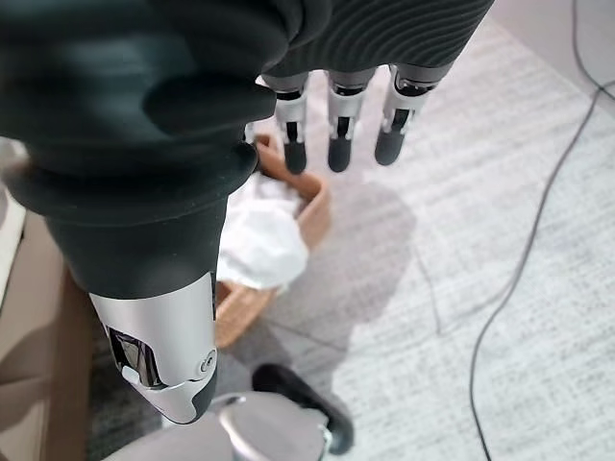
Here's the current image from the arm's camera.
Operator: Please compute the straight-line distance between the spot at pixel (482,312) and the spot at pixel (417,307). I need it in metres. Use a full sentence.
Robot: The spot at pixel (482,312) and the spot at pixel (417,307) are 0.111 m apart.
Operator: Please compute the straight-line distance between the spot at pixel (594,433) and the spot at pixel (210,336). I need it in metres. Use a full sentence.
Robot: The spot at pixel (594,433) and the spot at pixel (210,336) are 0.663 m apart.
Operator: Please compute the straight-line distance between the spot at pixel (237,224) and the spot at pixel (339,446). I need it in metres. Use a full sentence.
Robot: The spot at pixel (237,224) and the spot at pixel (339,446) are 0.392 m apart.
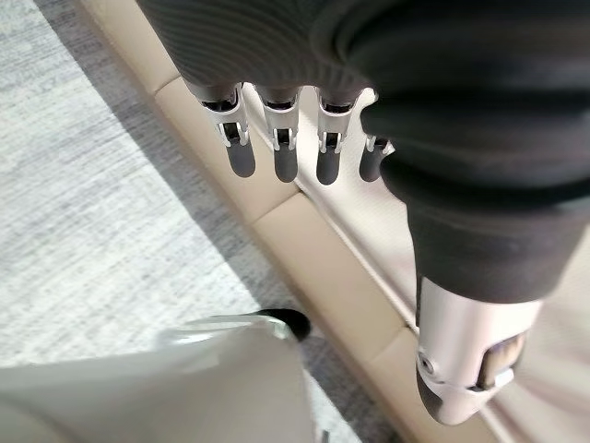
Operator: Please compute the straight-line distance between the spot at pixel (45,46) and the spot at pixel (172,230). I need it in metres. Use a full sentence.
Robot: The spot at pixel (45,46) and the spot at pixel (172,230) are 0.484 m apart.
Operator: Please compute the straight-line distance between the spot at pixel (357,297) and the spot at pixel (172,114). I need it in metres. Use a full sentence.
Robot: The spot at pixel (357,297) and the spot at pixel (172,114) are 0.351 m apart.
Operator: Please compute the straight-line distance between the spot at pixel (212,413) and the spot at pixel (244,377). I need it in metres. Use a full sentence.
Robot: The spot at pixel (212,413) and the spot at pixel (244,377) are 0.034 m apart.
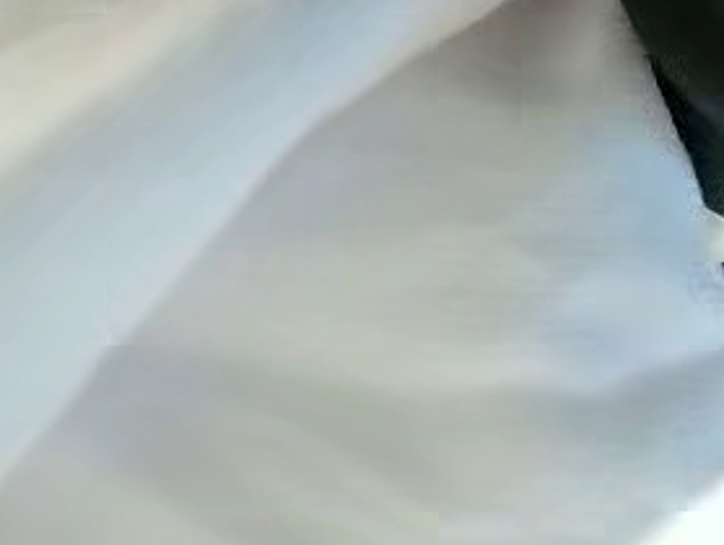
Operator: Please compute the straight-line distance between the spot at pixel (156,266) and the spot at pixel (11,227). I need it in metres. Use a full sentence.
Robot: The spot at pixel (156,266) and the spot at pixel (11,227) are 0.011 m apart.
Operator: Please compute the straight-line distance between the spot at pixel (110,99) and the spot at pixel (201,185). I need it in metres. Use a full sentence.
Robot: The spot at pixel (110,99) and the spot at pixel (201,185) are 0.010 m apart.
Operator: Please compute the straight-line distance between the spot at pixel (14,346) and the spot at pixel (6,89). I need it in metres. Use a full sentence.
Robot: The spot at pixel (14,346) and the spot at pixel (6,89) are 0.022 m apart.
